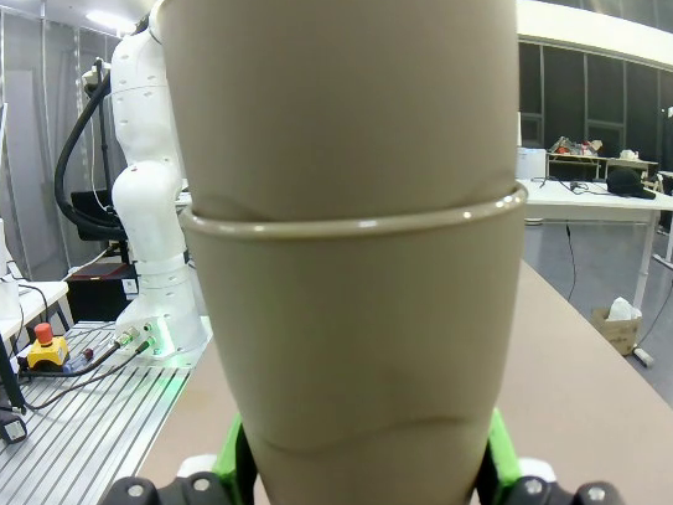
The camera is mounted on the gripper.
Question: Of the two, the point at x=118, y=24 and the point at x=253, y=190, which is closest to the camera?
Answer: the point at x=253, y=190

Question: What's the depth to the point at x=629, y=72? A rough figure will do.
Answer: 5.3m

Question: I need to know which is nearer the camera, the point at x=50, y=238 or the point at x=283, y=488.
Answer: the point at x=283, y=488

Question: How far back from the lens is the point at x=559, y=17? A rough figure will do.
Answer: 5.2m

Question: If you measured straight from the point at x=118, y=24 to the point at x=50, y=238 with a ruler, what would you get? A rough figure will do.
Answer: 2.6m

